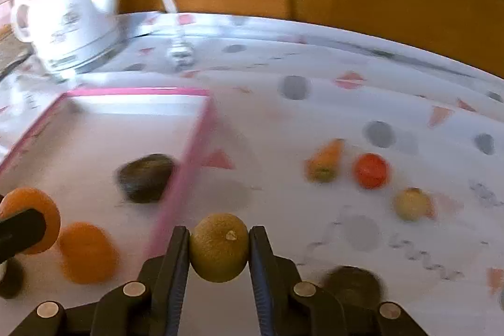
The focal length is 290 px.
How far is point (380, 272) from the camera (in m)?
0.161
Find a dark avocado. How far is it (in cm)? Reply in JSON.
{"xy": [146, 175], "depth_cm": 19.7}
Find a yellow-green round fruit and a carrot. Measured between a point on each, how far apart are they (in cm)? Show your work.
Yellow-green round fruit: pixel (218, 247), depth ≈ 10.9 cm
Carrot: pixel (326, 160), depth ≈ 21.6 cm
Offset across the image ≈ 9.1 cm
Depth offset = 21.6 − 10.9 = 10.7 cm
Distance = √(offset across the image² + depth offset²) = √(9.1² + 10.7²) = 14.0 cm
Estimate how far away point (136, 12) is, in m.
0.471
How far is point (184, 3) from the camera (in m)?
0.439
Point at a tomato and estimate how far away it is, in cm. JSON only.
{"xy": [370, 171], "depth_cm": 20.2}
